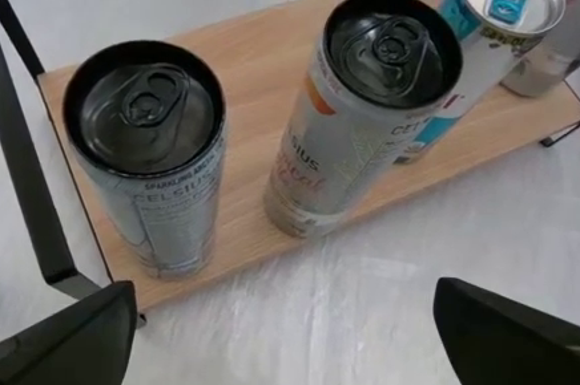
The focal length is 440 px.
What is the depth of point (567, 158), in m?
0.394
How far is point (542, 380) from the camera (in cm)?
7.7
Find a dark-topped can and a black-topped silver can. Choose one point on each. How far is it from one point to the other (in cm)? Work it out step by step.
Dark-topped can: pixel (386, 64), depth: about 16.1 cm
Black-topped silver can: pixel (144, 104), depth: about 14.8 cm
Gap across the image: about 8.9 cm
Depth gap = 16.1 - 14.8 = 1.3 cm
Distance = sqrt(gap across the image^2 + depth gap^2) = sqrt(8.9^2 + 1.3^2) = 9.0 cm
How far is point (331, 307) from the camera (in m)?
0.330
